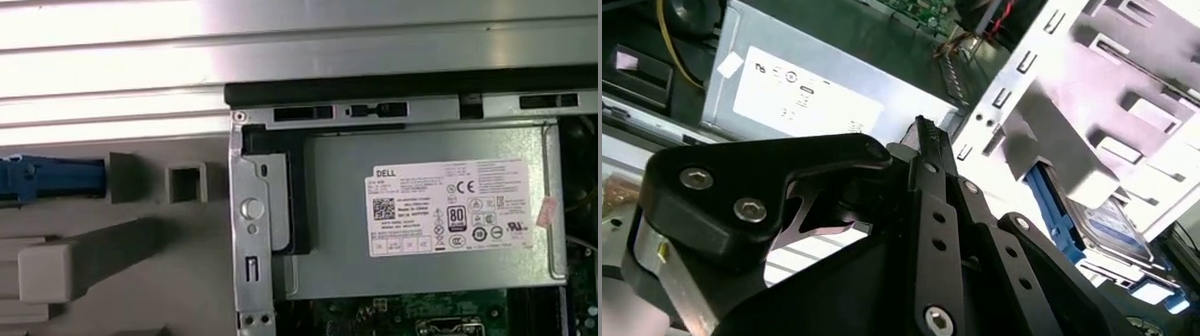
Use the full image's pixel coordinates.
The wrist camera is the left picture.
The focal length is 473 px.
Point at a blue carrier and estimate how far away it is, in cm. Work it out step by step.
Position in the image: (31, 178)
Opposite edges: (35, 156), (38, 198)
Apparent span = √((38 − 35)² + (198 − 156)²) = 42 px
True span ≈ 2.3 cm
Depth = focal length × true span / apparent span = 473 × 2.3 / 42 = 25.9 cm
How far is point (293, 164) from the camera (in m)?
0.211
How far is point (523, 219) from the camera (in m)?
0.220
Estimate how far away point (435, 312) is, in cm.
35.9
